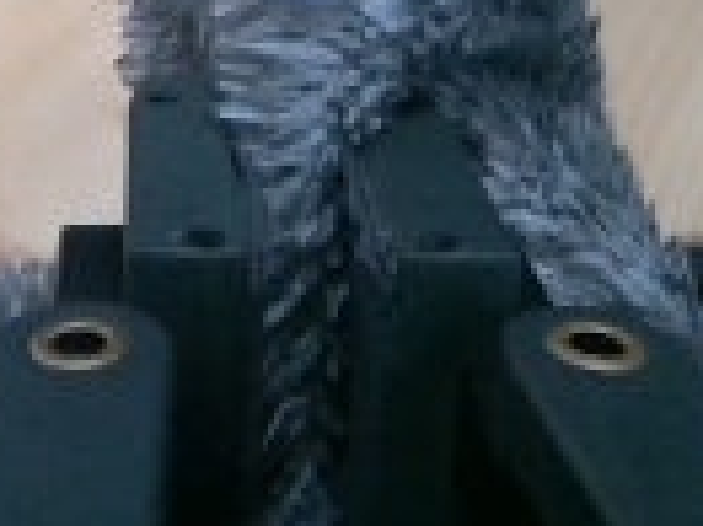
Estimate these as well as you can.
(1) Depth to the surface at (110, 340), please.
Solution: 7.6 centimetres
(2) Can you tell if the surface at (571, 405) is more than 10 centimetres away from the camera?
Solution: No
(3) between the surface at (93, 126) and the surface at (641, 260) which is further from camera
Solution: The surface at (93, 126)
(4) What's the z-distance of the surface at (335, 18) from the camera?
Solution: 10.7 centimetres
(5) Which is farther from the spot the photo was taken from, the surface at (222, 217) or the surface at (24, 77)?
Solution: The surface at (24, 77)
